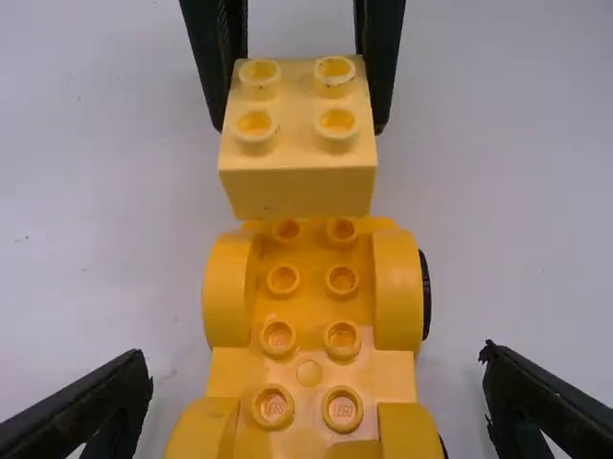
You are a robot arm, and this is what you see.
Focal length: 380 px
[request] How far does the yellow block at (x=299, y=152) lie from the point of view of this shot? Tell me briefly.
[reply] That's 7.5 centimetres.
[request] What's the lateral misalignment of the yellow block at (x=299, y=152) relative to the jaws? Tell me briefly.
[reply] Roughly 0.4 centimetres to the left.
[request] wrist view, how much up or down to line the jaws with the yellow block at (x=299, y=152)? Tell me briefly.
[reply] Nudge it 5.4 centimetres up.
